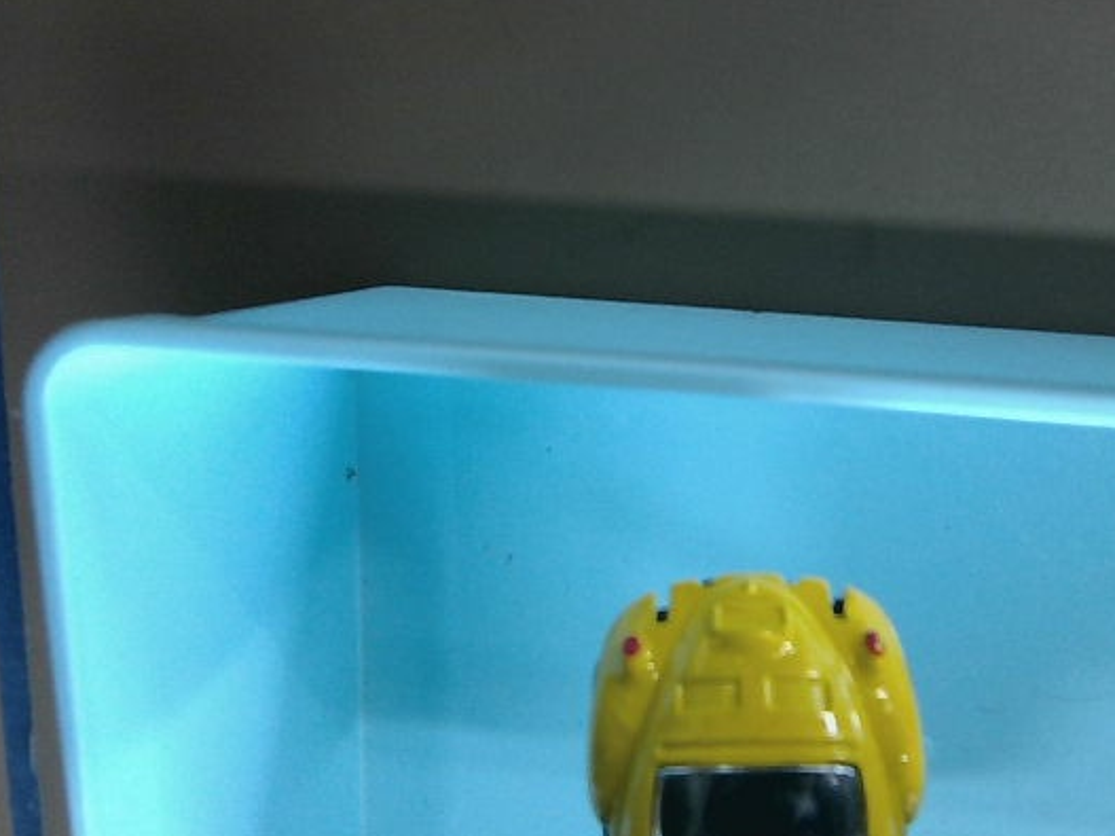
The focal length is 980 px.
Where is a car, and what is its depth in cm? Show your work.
Pixel: (754, 727)
Edges: (591, 729), (921, 729)
Size in pixels = 921 − 591 = 330 px
True size ≈ 4.6 cm
Depth = focal length × true size ÷ size in pixels = 980 × 4.6 ÷ 330 = 13.7 cm
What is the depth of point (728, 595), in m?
0.142
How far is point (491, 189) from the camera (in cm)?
25.2
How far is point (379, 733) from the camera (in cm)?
28.4
